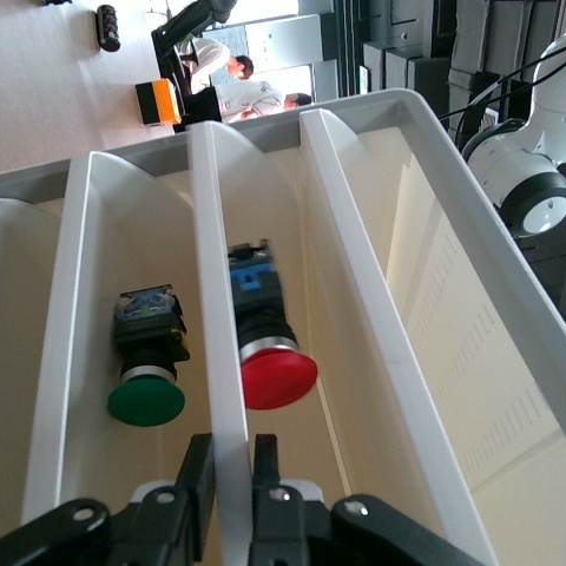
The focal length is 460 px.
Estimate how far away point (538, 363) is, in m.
0.185
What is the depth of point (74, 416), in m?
0.185
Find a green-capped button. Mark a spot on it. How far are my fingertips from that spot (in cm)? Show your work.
Where the fingertips would meet: at (234, 460), depth ~ 16.4 cm
Green-capped button: at (147, 401), depth ~ 23.7 cm
Forward = object depth - fingertip depth = 23.7 - 16.4 = 7.3 cm
Right of the fingertips ~ -4.9 cm
Down from the fingertips ~ -0.3 cm
Distance = sqrt(forward**2 + right**2 + down**2) = sqrt(7.3**2 + (-4.9)**2 + (-0.3)**2) = 8.8 cm
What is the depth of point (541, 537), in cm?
20.2
